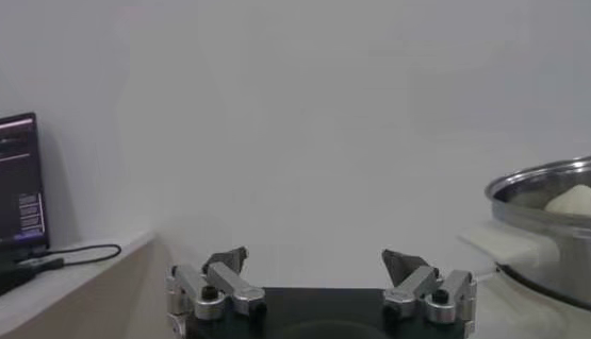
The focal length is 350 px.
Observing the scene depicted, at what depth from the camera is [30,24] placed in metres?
0.644

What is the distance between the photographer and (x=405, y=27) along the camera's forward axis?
606mm

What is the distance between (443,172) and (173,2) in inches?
22.56

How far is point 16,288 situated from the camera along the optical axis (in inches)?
17.05

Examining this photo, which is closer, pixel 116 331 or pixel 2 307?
pixel 2 307

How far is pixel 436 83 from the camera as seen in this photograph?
610 mm

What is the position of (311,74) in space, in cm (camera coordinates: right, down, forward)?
(2.9, -16.8, 62.3)

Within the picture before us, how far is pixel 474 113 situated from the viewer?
0.610 meters

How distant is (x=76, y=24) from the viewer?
64.0 centimetres

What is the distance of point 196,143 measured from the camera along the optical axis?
0.646 metres

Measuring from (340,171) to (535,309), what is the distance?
0.381 meters

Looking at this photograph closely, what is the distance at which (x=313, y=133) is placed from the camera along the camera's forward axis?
0.631m

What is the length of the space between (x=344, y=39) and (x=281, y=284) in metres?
0.462

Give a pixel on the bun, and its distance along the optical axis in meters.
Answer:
(587,200), 0.382 meters

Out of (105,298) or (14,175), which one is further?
(105,298)

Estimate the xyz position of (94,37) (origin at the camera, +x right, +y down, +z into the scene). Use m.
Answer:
(-0.367, -0.240, 0.640)

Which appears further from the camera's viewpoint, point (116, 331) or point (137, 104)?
point (116, 331)

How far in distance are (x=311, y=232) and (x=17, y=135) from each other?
562 millimetres
